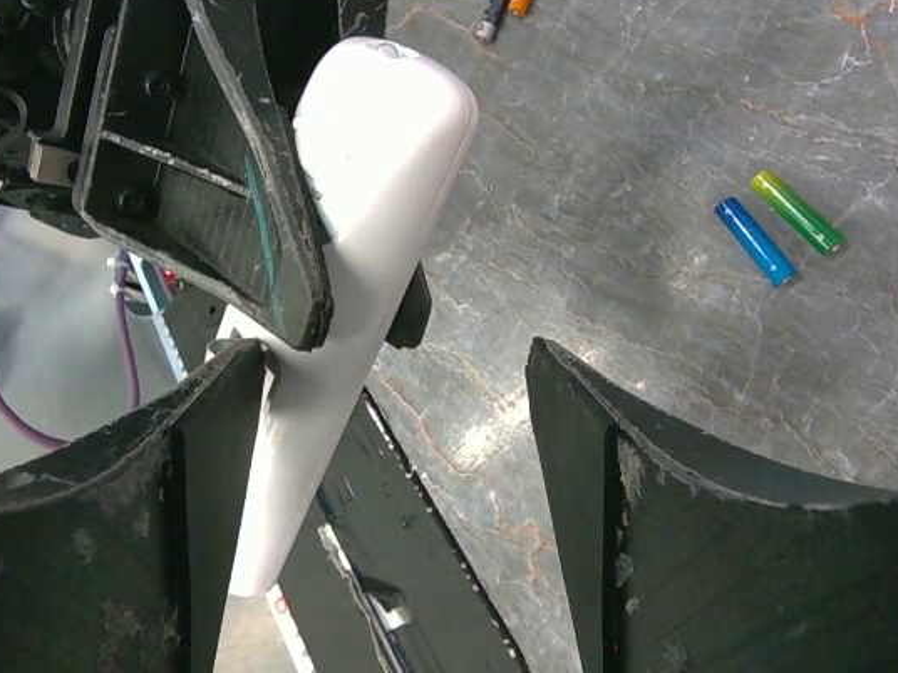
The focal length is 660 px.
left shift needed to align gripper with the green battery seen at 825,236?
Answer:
No
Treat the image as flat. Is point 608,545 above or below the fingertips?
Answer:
Below
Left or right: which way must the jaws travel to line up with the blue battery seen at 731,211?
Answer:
Right
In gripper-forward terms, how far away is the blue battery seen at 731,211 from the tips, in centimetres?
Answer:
Approximately 12 centimetres
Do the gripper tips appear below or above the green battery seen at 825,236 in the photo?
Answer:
Below
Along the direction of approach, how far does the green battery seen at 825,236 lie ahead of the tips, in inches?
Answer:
Approximately 4 inches
